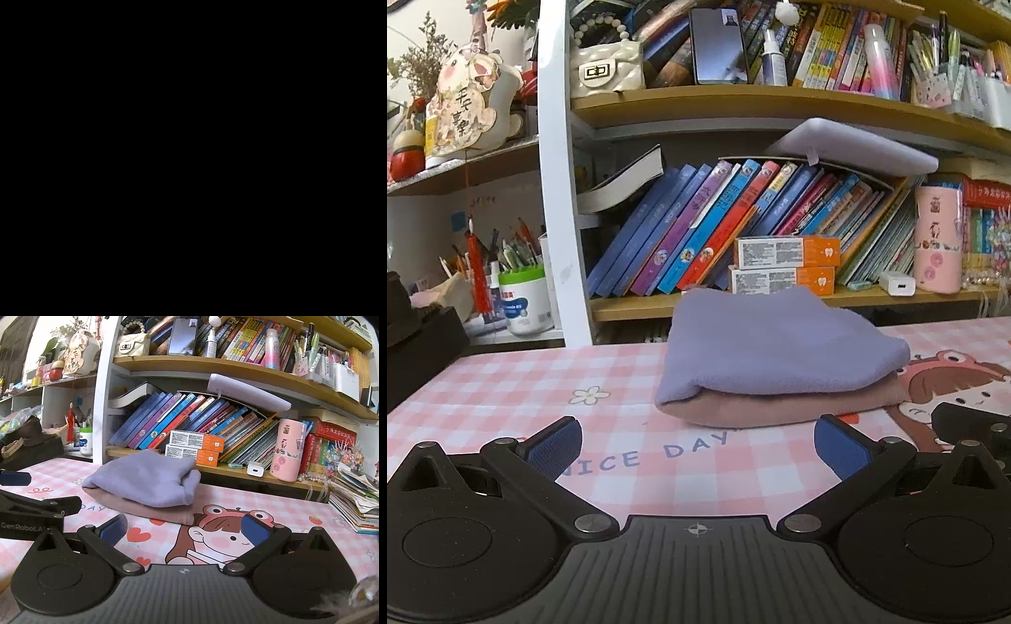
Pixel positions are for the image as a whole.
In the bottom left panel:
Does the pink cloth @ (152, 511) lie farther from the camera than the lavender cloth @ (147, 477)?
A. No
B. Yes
A.
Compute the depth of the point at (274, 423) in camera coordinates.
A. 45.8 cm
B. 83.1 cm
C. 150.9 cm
A.
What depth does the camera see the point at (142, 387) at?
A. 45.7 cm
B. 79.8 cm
A.
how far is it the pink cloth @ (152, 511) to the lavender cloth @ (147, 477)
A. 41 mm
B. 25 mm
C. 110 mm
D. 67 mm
D.
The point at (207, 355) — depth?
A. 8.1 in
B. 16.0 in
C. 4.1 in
B.
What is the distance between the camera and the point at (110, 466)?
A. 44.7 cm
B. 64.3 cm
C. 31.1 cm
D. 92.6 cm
C.
